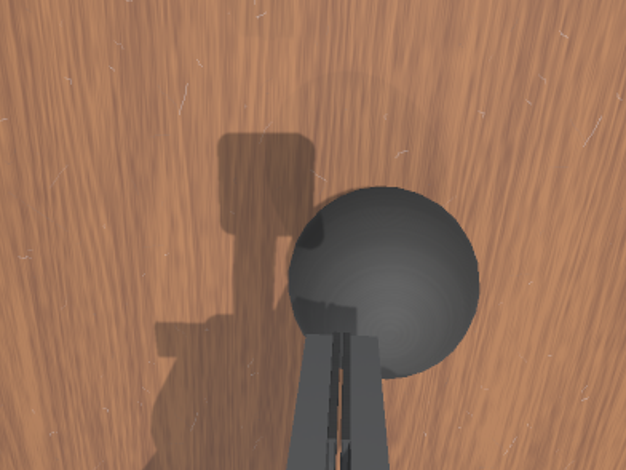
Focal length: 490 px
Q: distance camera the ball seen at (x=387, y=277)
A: 14.0 cm
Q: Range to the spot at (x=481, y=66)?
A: 17.3 cm
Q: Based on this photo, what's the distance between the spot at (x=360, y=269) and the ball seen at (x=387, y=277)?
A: 0.8 cm
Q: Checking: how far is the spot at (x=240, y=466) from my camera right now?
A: 25.7 cm
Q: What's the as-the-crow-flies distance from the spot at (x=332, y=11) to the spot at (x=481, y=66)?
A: 5.8 cm
